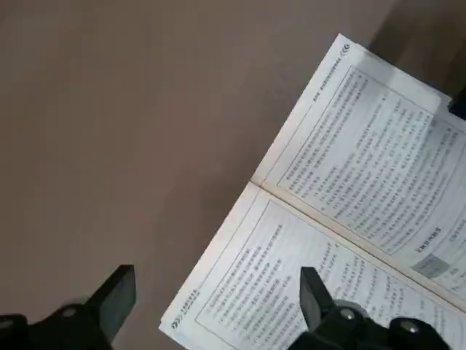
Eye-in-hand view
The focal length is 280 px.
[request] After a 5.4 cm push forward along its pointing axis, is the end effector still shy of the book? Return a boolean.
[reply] True
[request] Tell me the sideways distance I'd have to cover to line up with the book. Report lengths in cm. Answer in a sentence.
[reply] To line the gripper up with the book, it needs to move 11.2 cm right.
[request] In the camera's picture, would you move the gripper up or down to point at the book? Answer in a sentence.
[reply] In the wrist camera frame, the gripper points at the book by going up.
